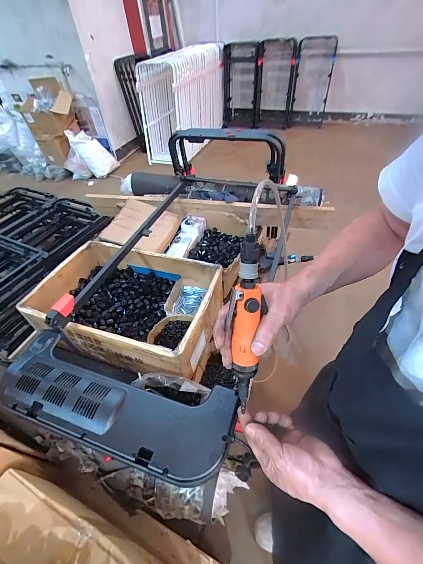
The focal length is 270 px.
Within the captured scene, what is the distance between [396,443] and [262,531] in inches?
42.43

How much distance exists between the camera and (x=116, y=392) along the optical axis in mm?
530

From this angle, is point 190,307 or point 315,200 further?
point 315,200

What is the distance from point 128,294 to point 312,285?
0.717 metres

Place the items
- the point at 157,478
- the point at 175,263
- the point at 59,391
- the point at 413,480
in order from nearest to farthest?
the point at 413,480 → the point at 157,478 → the point at 59,391 → the point at 175,263

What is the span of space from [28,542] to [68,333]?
0.457 m

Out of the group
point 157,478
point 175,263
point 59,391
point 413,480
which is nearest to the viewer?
point 413,480

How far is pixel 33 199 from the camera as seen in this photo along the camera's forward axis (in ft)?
7.684

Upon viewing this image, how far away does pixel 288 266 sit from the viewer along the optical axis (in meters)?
1.053

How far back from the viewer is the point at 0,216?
2.297 meters

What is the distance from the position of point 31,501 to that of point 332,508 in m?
0.426

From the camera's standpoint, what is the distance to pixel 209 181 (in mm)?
1223

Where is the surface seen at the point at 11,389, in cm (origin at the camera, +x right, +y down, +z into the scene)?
(-39.5, 21.3, 53.4)

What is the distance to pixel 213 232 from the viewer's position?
119.0cm

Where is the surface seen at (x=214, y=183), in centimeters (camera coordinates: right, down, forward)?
(1.5, -44.3, 121.5)

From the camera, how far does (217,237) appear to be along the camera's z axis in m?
1.185

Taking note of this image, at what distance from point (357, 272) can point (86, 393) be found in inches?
21.32

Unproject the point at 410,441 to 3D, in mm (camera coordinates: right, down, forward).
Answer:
(199, 159, 270)

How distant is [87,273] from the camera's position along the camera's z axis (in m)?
1.022

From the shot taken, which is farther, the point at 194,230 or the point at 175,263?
the point at 194,230

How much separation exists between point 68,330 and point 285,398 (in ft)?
3.924

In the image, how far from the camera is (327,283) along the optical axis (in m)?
0.438

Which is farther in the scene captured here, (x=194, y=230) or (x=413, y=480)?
(x=194, y=230)
